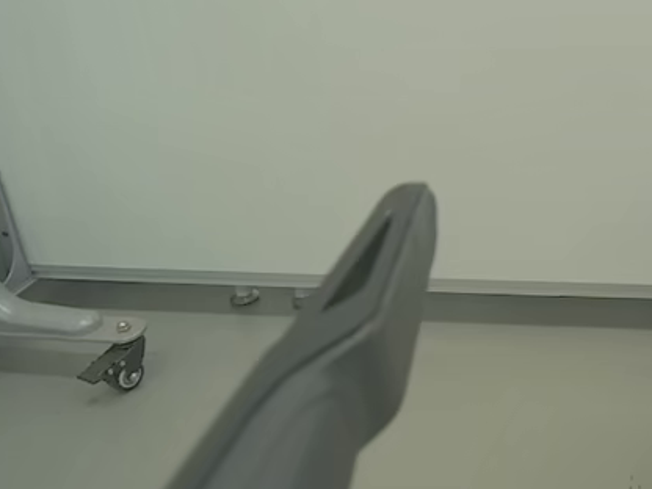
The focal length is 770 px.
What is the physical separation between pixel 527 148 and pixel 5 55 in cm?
64.4

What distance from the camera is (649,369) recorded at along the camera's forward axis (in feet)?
2.907

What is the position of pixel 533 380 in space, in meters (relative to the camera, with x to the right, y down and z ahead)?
(0.243, 0.165, 0.917)

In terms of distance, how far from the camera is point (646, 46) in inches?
30.36

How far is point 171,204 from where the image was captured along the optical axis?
42.68 inches

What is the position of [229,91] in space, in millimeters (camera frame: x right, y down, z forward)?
(-112, -183, 975)

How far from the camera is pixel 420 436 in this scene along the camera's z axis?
878 mm

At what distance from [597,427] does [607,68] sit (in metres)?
0.398

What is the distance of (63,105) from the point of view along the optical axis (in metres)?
1.061

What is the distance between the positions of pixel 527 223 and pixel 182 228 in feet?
1.481

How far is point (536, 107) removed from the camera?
33.47 inches

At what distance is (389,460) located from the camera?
853 mm

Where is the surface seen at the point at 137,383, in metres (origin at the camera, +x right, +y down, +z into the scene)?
(-0.217, 0.164, 1.062)

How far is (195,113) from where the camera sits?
3.302 feet

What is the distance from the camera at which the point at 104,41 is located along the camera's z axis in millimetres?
998

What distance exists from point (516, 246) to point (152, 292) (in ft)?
1.735
